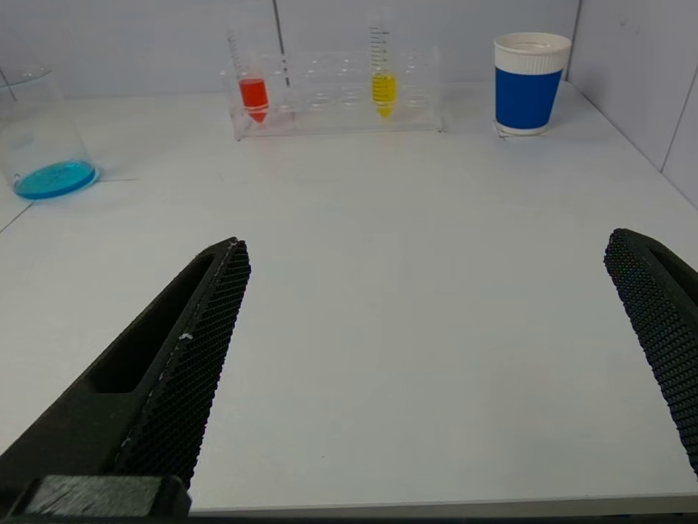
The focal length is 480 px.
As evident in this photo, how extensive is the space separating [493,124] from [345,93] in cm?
17.9

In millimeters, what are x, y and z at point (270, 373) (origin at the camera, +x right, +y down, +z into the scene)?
(-45, 64, 276)

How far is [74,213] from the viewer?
44.7 cm

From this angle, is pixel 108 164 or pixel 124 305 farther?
pixel 108 164

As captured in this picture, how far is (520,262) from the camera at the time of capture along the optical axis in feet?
1.10

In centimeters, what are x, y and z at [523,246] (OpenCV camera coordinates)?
(13.3, -1.2, 34.9)

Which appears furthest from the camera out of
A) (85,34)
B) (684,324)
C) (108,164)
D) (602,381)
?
(85,34)

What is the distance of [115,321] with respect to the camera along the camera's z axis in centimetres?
32.5

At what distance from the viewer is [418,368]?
268mm

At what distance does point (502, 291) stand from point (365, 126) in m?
0.31

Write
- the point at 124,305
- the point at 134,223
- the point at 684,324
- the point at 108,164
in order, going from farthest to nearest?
the point at 108,164 > the point at 134,223 > the point at 124,305 > the point at 684,324

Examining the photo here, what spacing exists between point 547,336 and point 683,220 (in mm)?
189

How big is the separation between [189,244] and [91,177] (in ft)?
0.59

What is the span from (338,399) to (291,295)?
0.10m

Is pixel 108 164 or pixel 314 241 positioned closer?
pixel 314 241

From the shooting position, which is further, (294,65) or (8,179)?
(294,65)

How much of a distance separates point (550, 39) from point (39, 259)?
521mm

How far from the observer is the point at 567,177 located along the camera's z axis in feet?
1.41

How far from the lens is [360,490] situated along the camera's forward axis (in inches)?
8.45

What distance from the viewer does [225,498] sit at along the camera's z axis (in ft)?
0.72

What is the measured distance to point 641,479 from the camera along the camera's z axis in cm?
20.2

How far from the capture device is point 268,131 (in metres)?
0.56

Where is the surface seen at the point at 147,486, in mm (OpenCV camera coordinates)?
(-26, 29, 63)
